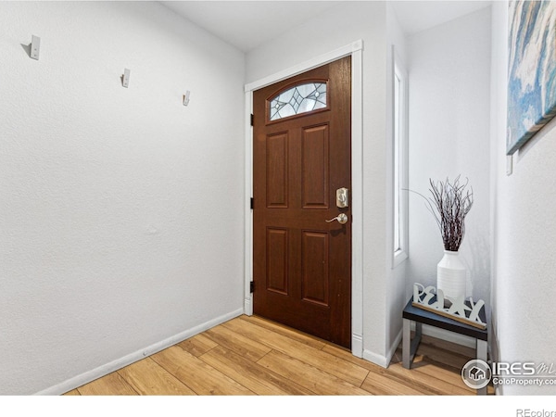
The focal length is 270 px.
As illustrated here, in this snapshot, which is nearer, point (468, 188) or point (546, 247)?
point (546, 247)

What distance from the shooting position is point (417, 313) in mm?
1712

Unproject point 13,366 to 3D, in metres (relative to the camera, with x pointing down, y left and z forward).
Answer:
(0.81, 1.36, 1.38)

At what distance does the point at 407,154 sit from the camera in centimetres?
227

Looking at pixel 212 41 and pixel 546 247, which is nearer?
pixel 546 247

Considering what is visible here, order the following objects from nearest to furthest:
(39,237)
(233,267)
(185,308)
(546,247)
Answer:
(546,247)
(39,237)
(185,308)
(233,267)

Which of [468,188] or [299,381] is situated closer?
[299,381]

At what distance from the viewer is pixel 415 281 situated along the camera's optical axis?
2.25 meters

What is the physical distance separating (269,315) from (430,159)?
1.91m

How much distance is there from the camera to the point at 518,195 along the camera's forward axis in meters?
0.95

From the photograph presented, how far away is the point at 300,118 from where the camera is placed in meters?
2.17

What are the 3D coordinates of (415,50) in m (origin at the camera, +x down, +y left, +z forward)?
(-1.32, -1.15, 2.24)

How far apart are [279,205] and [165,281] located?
108 cm

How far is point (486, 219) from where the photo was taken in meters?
1.97

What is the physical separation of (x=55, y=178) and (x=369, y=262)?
1985 millimetres

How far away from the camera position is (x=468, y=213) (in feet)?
6.65

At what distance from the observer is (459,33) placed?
2.05 meters

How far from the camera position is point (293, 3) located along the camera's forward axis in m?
1.98

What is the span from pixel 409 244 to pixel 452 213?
488mm

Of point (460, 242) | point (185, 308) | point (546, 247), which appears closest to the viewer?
point (546, 247)

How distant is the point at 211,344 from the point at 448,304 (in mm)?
1717

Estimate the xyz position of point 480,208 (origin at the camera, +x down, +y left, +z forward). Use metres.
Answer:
(0.00, -1.50, 1.99)

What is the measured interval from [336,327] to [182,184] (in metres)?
1.61
